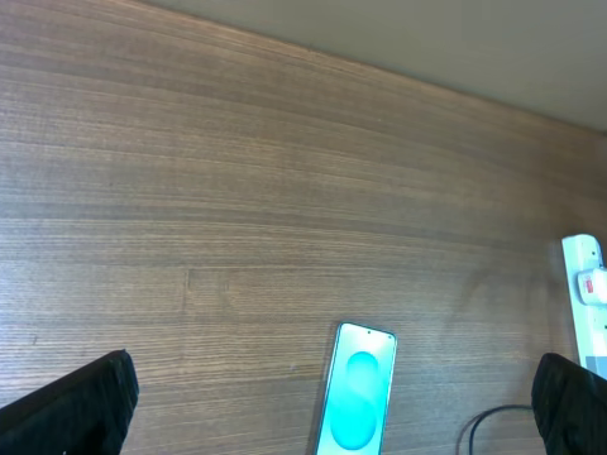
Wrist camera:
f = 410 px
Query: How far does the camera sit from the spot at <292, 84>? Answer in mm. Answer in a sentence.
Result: The range from the camera to the spot at <292, 84> is 487 mm.
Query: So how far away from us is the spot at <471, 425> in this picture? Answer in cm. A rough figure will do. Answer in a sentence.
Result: In camera coordinates, the spot at <471, 425> has a depth of 45 cm.
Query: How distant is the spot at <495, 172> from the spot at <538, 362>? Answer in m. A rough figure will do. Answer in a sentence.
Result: Between the spot at <538, 362> and the spot at <495, 172>, the distance is 0.27 m.
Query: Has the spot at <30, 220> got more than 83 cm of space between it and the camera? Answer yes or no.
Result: No.
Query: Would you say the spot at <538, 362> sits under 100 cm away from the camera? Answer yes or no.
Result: Yes.
